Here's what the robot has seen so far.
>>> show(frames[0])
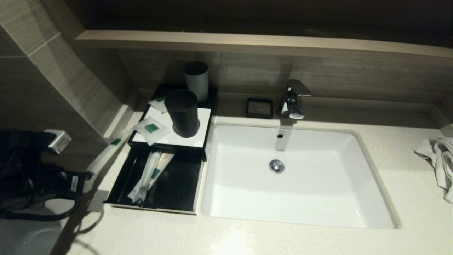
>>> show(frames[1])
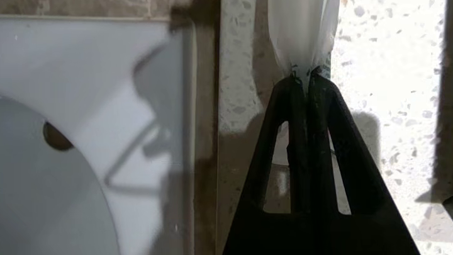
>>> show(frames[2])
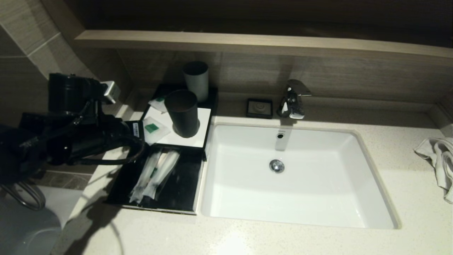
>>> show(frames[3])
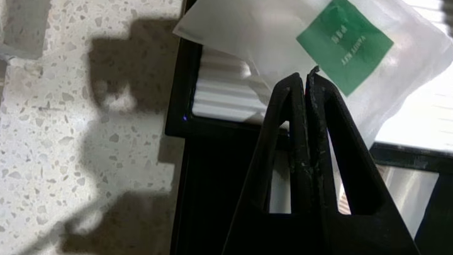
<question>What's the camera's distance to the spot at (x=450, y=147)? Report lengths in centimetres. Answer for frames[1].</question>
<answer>The camera sees the spot at (x=450, y=147) at a depth of 17.0 centimetres.</answer>
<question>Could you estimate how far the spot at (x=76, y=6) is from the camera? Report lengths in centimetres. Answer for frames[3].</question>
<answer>Measured from the camera, the spot at (x=76, y=6) is 23.1 centimetres away.</answer>
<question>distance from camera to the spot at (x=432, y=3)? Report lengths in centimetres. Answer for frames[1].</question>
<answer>The distance between the lens and the spot at (x=432, y=3) is 16.2 centimetres.</answer>
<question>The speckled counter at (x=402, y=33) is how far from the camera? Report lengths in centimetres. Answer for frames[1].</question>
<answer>The z-distance from the camera to the speckled counter at (x=402, y=33) is 16.6 centimetres.</answer>
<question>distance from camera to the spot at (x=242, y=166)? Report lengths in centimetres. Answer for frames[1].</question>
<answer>By my estimate, the spot at (x=242, y=166) is 18.9 centimetres from the camera.</answer>
